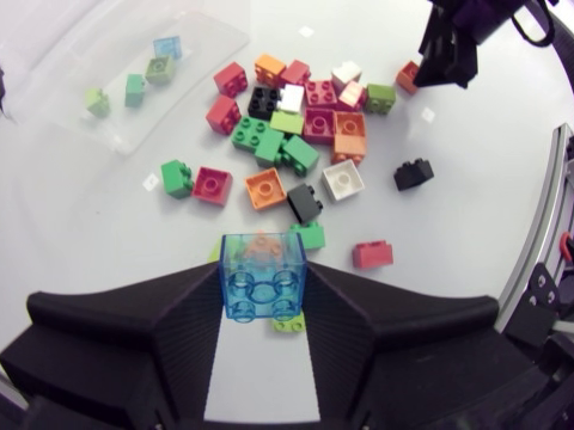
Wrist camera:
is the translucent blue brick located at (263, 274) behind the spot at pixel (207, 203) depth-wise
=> no
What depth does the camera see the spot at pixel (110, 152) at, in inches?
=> 11 in
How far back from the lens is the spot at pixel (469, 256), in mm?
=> 264 mm
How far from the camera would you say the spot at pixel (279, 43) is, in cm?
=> 30 cm
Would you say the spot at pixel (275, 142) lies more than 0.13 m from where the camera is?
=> yes
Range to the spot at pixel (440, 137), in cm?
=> 28 cm
